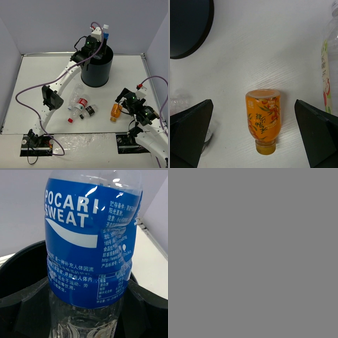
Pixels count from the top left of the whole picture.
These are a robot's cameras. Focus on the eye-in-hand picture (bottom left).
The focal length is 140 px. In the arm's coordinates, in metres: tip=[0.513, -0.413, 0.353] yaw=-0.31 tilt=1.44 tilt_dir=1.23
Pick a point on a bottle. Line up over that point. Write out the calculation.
Bottle: pixel (88, 239)
Going straight down, the gripper lands at: (88, 276)
Error right in the picture ≈ -0.012 m
Error up in the picture ≈ -0.016 m, after correcting for the viewing angle (in raw pixels, the point is above the landing spot)
Picture right, in the arm's axes = (cos(yaw), sin(yaw)) = (cos(-0.31), sin(-0.31)) = (0.952, -0.305)
Picture up, in the arm's axes = (-sin(yaw), cos(yaw)) = (0.305, 0.952)
Move = error right × picture right + error up × picture up = -0.012 × (0.952, -0.305) + (-0.016) × (0.305, 0.952) = (-0.016, -0.012) m
New position = tip + move = (0.513, -0.413) + (-0.016, -0.012) = (0.497, -0.425) m
Distance to move = √((-0.016)² + (-0.012)²) = 0.02000 m
Lined up already (within 0.02 m)? 0.02000 ≥ 0.02, so no
